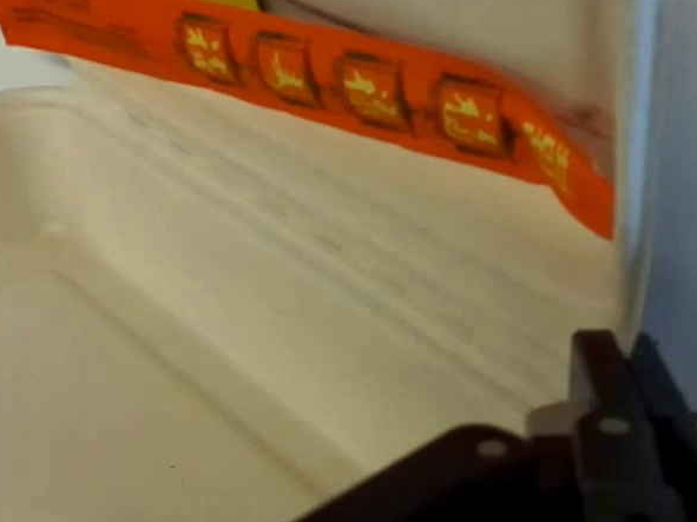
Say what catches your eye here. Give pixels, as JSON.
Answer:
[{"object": "printed orange strip", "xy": [327, 86]}]

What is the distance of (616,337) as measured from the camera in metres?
0.16

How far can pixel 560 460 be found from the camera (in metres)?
0.12

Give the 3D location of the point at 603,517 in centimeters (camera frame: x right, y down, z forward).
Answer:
(2.9, 2.9, 9.4)

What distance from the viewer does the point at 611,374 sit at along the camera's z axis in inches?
5.60

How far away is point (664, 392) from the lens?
135mm

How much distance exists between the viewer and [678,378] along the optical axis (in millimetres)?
285

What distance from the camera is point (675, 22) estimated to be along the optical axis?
0.24 m

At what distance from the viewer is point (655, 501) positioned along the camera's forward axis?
9.7 centimetres

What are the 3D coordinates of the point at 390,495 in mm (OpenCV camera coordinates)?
(5, 30, 108)

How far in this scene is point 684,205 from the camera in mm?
257
